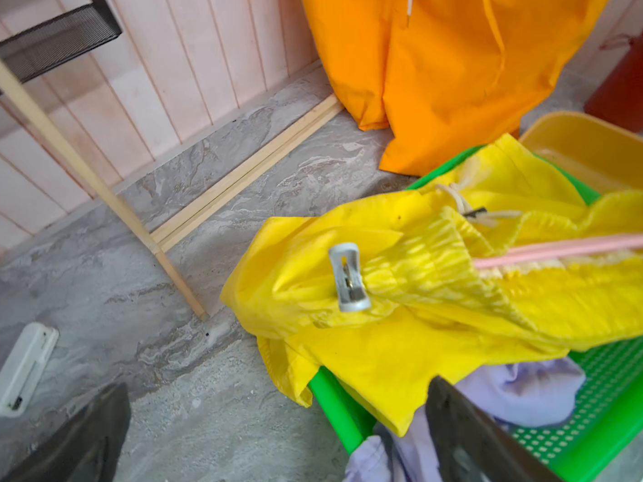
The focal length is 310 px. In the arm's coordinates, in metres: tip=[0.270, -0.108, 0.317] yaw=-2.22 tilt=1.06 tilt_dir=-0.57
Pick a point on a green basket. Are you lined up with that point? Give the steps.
Green basket: pixel (630, 379)
Where the gripper would land if lowered straight down: (314, 425)
Error right in the image ≈ 0.278 m
Error up in the image ≈ 0.028 m
Image right, in the arm's axes = (cos(yaw), sin(yaw)) = (cos(-2.22), sin(-2.22)) = (-0.605, -0.797)
Image up, in the arm's axes = (-sin(yaw), cos(yaw)) = (0.797, -0.605)
Move = error right × image right + error up × image up = 0.278 × (-0.605, -0.797) + 0.028 × (0.797, -0.605) = (-0.146, -0.239) m
Target = tip + move = (0.270, -0.108) + (-0.146, -0.239) = (0.124, -0.347) m
Distance to move = √((-0.146)² + (-0.239)²) = 0.280 m
Lined up (within 0.02 m)? 0.280 ≥ 0.02, so no
